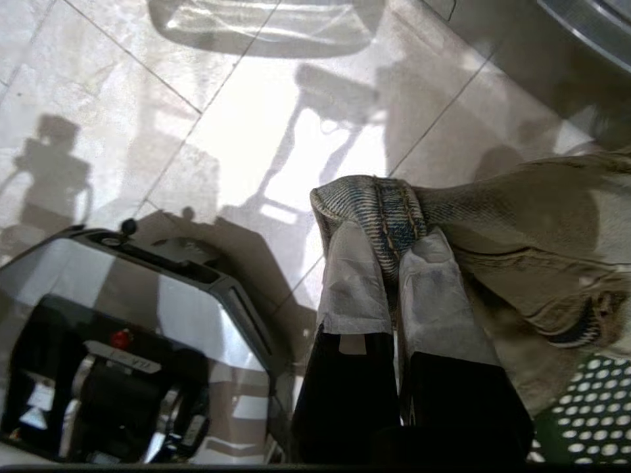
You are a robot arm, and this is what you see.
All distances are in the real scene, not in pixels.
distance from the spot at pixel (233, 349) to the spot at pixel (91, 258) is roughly 23.5 centimetres
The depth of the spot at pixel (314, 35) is 73.5 centimetres.
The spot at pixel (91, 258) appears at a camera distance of 61.9 centimetres.
